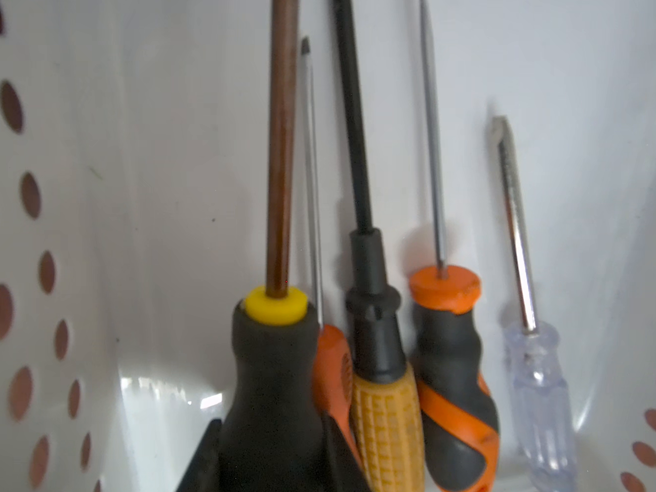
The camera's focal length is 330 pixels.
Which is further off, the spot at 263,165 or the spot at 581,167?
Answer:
the spot at 581,167
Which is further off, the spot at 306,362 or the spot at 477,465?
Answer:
the spot at 477,465
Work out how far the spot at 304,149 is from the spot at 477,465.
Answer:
about 4 inches
